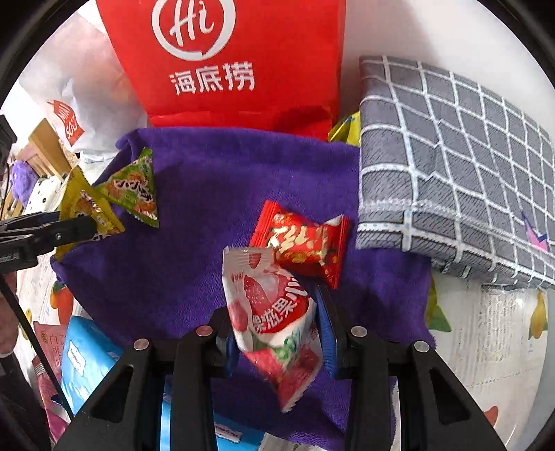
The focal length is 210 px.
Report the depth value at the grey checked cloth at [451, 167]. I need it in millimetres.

approx. 123 mm

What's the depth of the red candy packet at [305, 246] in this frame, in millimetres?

approx. 137 mm

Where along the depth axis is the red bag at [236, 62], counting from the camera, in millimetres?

approx. 127 mm

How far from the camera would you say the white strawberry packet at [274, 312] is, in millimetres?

approx. 87 mm

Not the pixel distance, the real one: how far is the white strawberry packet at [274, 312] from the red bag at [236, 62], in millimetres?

approx. 179 mm

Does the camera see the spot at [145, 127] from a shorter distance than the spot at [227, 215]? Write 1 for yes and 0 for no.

0

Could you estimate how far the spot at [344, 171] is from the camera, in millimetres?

approx. 166 mm

